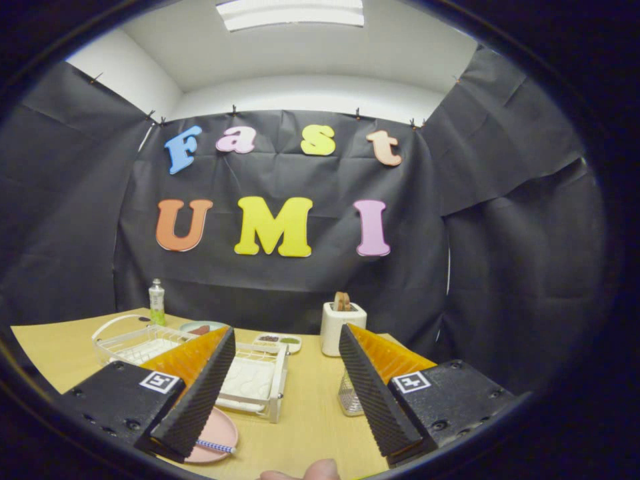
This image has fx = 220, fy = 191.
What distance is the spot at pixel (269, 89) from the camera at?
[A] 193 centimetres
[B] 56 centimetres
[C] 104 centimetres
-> [C] 104 centimetres
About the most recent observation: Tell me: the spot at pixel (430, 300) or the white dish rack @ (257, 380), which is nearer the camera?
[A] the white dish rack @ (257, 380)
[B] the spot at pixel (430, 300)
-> [A] the white dish rack @ (257, 380)
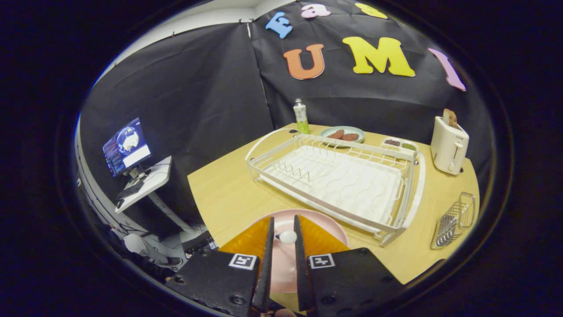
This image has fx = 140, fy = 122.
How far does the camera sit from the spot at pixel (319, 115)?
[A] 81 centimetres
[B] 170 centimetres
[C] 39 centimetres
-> [A] 81 centimetres
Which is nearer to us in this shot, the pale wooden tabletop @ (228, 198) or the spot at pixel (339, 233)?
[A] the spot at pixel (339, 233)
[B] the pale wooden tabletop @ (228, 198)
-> [A] the spot at pixel (339, 233)
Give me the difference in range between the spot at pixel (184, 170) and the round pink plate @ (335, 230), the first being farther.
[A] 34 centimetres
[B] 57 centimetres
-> [B] 57 centimetres
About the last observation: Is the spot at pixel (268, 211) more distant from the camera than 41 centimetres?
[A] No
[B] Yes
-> [A] No
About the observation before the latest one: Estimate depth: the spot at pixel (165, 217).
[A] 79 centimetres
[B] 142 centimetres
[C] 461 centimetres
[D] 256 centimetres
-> [A] 79 centimetres
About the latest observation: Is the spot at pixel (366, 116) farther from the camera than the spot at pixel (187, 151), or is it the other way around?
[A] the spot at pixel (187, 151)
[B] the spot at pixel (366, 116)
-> [A] the spot at pixel (187, 151)
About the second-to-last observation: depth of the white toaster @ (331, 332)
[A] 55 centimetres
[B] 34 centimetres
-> [A] 55 centimetres
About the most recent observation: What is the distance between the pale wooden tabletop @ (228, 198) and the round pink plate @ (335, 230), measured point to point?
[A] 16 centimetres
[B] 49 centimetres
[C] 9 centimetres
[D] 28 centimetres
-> [D] 28 centimetres
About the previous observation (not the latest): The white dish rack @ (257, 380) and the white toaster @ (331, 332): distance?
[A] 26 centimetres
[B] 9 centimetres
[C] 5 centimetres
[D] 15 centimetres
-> [A] 26 centimetres
